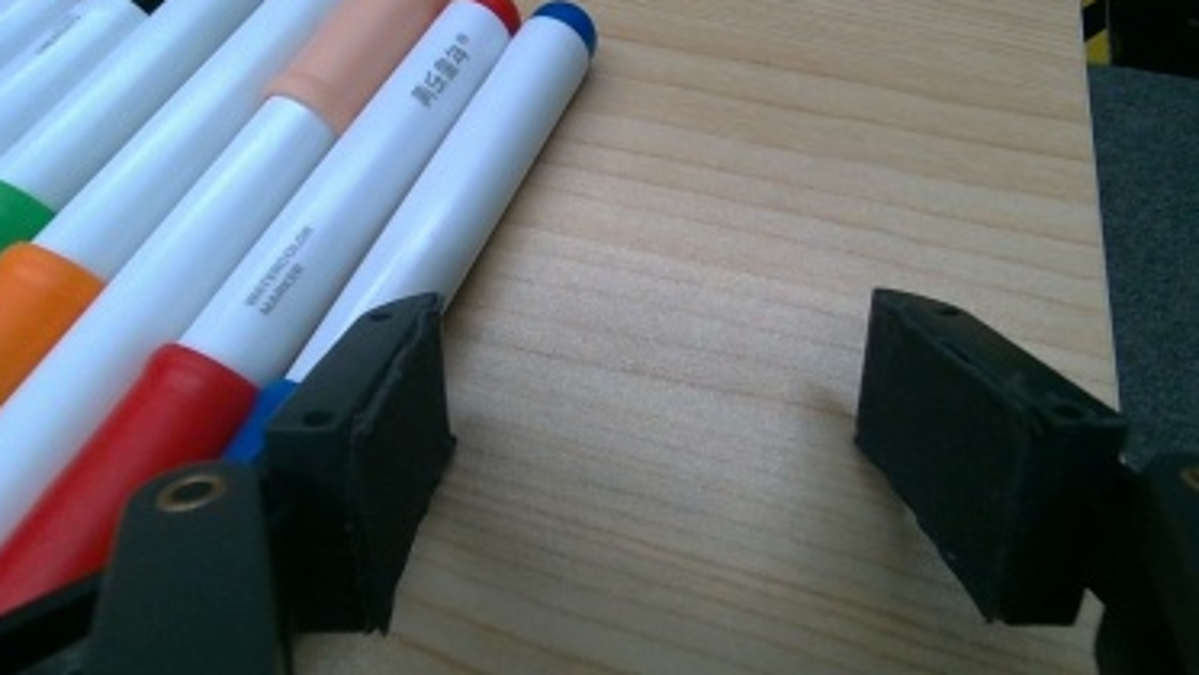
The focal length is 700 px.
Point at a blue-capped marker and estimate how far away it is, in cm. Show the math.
Position in the image: (461, 194)
Edge pixels: (390, 222), (466, 276)
Apparent span = sqrt((466 - 390)**2 + (276 - 222)**2) = 93 px
Physical span ~ 1.5 cm
Distance = focal length * physical span / apparent span = 700 * 1.5 / 93 = 11.3 cm
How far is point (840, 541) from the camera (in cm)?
9.8
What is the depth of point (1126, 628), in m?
0.062
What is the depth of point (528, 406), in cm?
10.8
